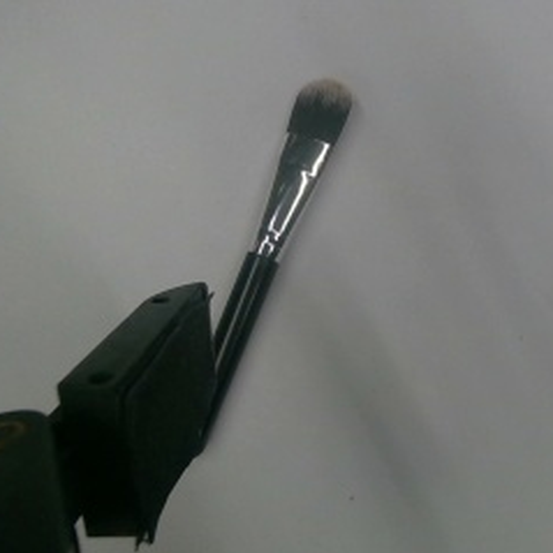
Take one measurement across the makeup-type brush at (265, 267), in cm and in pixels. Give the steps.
Actual span: about 13.9 cm
Endpoints: (205, 443), (331, 80)
Span in the image = sqrt((331 - 205)^2 + (443 - 80)^2) = 384 px
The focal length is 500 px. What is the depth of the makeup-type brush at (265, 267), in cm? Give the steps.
Distance = focal length * actual span / span in the image = 500 * 13.9 / 384 = 18.1 cm
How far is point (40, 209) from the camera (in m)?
0.176
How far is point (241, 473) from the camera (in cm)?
18.1
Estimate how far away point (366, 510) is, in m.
0.185
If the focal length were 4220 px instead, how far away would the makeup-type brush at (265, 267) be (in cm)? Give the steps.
Distance = focal length * actual span / span in the image = 4220 * 13.9 / 384 = 152.8 cm
